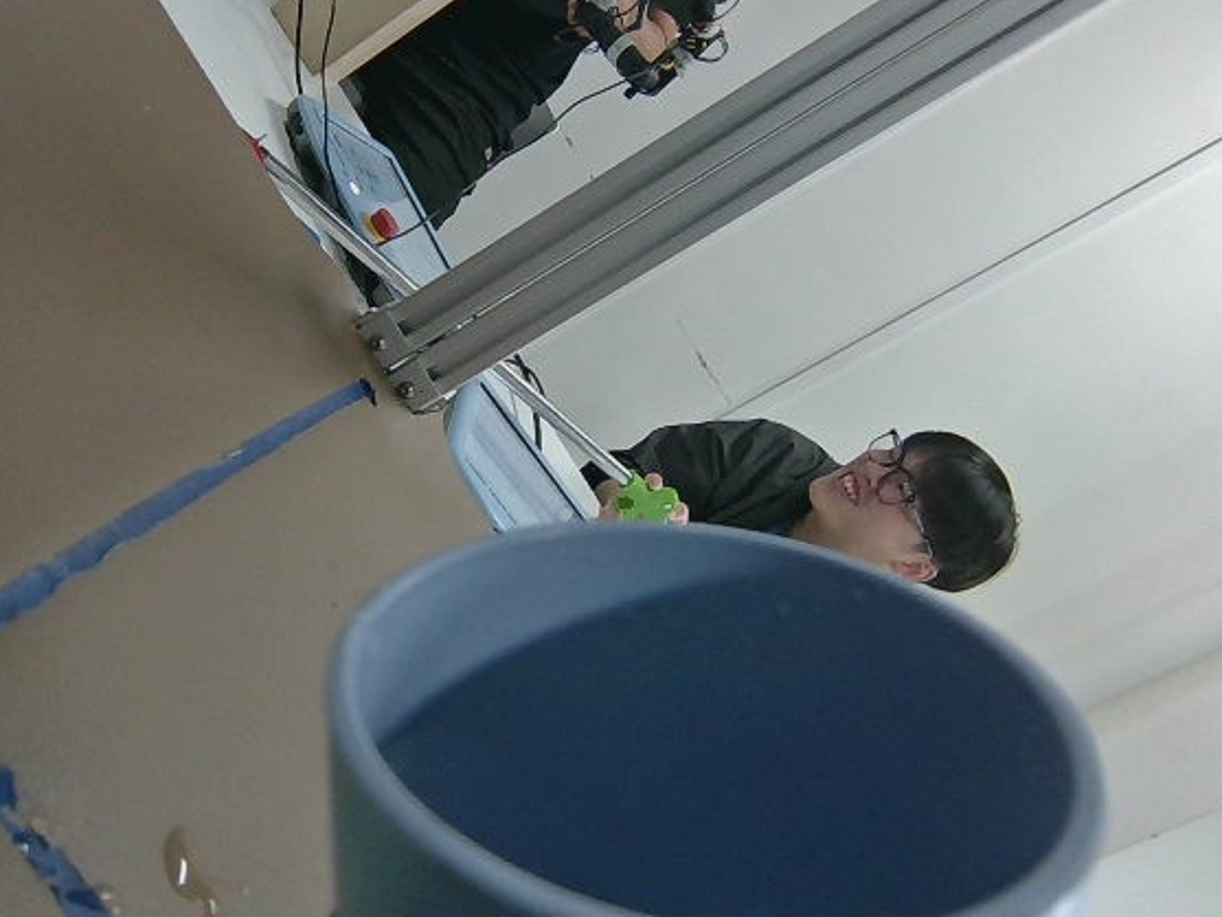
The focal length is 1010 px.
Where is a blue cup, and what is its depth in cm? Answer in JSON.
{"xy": [595, 720], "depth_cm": 15.7}
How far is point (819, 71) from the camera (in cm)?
54.2
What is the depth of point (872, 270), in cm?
245.2
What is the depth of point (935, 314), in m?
2.453
